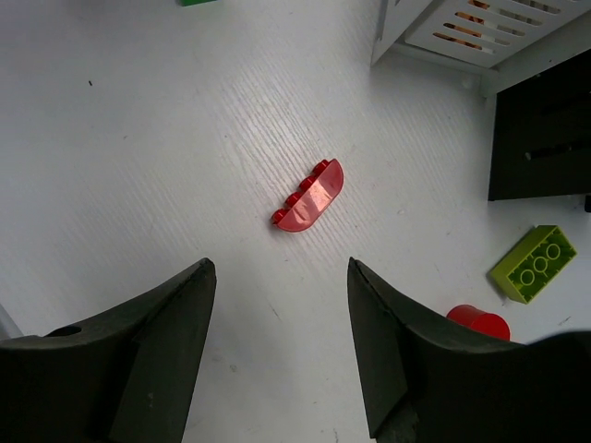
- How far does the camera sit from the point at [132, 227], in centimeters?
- It's roughly 26.5cm from the lens.
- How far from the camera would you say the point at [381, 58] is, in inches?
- The depth is 11.5in.
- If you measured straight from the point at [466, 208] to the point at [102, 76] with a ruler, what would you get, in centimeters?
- Roughly 30.5cm in a straight line.
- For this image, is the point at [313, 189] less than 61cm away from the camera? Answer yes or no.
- yes
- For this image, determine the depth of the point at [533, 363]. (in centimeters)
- Somewhere near 3.9cm.
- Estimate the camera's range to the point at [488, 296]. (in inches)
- It's 12.3in away.
